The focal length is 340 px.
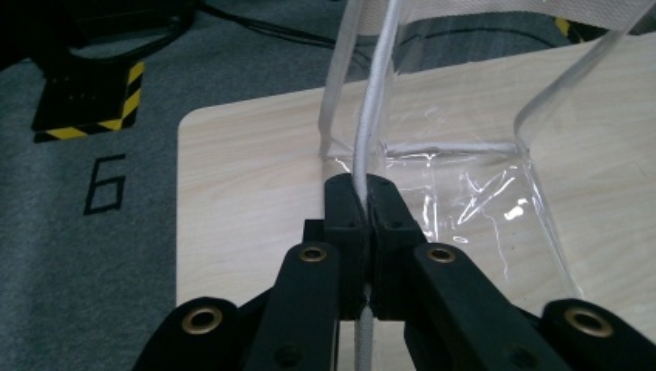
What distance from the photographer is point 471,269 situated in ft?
0.222

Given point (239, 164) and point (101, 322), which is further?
point (101, 322)

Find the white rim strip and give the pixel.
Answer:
[364,146]

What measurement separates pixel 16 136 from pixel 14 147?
5.3 cm

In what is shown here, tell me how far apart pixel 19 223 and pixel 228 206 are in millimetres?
1095

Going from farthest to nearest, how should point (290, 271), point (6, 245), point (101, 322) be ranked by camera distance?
point (6, 245) > point (101, 322) > point (290, 271)

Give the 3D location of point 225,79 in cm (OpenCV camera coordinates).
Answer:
(-40.0, -41.3, 130.2)

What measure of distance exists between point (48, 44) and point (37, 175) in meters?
0.429

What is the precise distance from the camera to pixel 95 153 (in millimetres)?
1133

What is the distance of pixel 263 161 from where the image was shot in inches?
13.18

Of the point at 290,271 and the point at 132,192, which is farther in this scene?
the point at 132,192

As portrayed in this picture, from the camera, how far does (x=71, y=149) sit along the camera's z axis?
1.145 metres

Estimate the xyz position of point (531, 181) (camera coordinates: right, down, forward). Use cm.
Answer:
(19.1, -0.4, 31.4)

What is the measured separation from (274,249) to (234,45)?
4.373 feet

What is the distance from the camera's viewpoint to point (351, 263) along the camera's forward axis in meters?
0.082

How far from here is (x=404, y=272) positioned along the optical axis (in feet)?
0.262

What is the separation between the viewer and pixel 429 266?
2.70 inches

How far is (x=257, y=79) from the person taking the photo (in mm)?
1298
